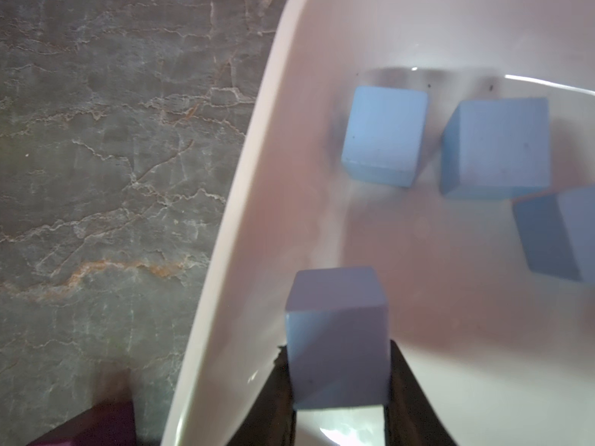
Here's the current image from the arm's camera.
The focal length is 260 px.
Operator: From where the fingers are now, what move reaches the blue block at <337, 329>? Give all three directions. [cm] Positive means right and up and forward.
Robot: (+0.0, +3.0, -1.3)
